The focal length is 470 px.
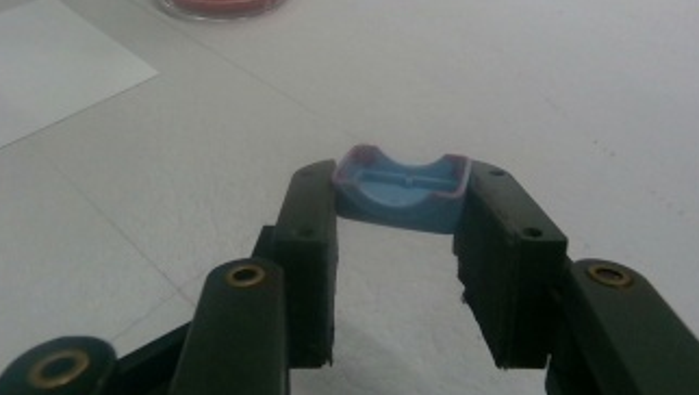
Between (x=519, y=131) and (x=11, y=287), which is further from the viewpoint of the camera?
(x=519, y=131)

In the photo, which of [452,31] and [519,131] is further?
[452,31]

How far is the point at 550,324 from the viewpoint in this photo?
7.5 centimetres

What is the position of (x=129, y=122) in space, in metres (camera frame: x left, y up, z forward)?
(0.092, 0.031, 0.196)

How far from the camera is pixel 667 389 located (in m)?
0.049

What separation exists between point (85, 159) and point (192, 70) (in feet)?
0.219

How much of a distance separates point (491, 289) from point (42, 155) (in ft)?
0.579

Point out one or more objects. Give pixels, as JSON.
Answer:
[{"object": "blue cap", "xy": [400, 187]}]

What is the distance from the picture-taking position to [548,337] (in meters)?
0.076

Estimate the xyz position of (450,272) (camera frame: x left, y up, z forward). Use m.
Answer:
(-0.034, -0.025, 0.158)

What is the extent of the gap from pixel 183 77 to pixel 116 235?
0.091 m

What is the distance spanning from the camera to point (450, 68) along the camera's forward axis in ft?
0.776

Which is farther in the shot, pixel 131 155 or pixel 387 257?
pixel 131 155

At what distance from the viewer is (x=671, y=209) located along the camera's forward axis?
0.601ft

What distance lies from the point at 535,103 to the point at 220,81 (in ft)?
0.490

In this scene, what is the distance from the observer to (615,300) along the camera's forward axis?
62 millimetres

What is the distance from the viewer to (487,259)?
0.265ft

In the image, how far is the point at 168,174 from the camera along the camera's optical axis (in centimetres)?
17.8
